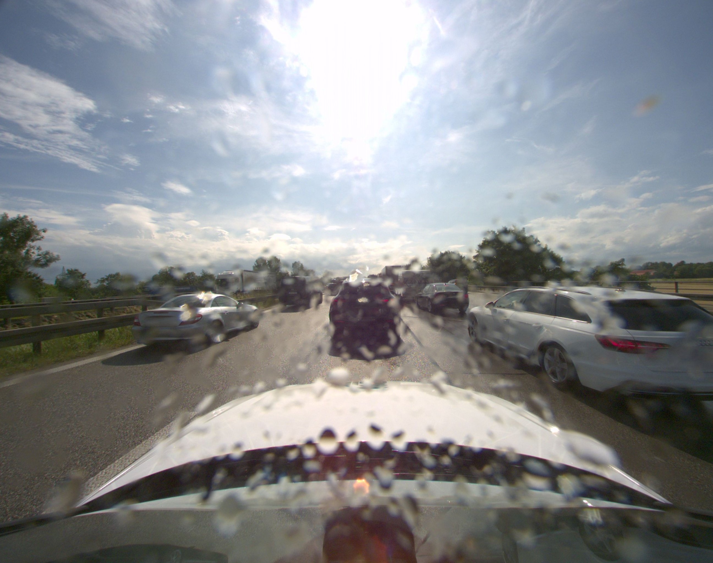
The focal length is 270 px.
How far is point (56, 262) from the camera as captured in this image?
2531 centimetres

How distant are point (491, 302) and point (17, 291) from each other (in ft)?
118

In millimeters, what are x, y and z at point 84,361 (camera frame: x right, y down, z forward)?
(-5689, 1654, 5481)

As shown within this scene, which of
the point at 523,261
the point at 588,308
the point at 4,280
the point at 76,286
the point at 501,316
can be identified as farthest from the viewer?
the point at 76,286

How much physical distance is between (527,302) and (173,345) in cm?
723

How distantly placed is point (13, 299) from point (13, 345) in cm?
2873

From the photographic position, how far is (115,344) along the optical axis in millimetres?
6743

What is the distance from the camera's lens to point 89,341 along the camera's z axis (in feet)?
23.0

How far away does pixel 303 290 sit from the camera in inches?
620

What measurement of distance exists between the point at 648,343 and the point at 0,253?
37.4 meters

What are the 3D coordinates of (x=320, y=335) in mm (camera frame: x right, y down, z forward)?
(-1199, 1582, 7714)

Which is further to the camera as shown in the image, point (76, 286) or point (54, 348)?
point (76, 286)

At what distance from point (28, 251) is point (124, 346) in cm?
2978

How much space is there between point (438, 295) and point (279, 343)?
796 cm

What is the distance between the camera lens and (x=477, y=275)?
153 ft

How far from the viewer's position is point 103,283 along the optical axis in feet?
198

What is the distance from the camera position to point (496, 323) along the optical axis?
5.40m

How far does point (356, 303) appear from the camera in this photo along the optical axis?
21.1 feet

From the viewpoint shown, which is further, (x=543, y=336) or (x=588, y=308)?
(x=543, y=336)

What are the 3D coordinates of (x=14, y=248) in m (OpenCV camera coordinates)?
(-30.06, -2.65, 23.14)

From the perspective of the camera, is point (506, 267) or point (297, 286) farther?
point (506, 267)

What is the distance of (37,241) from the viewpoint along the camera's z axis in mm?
24809

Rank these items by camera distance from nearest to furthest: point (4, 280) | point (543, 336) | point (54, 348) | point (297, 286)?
point (543, 336) < point (54, 348) < point (297, 286) < point (4, 280)
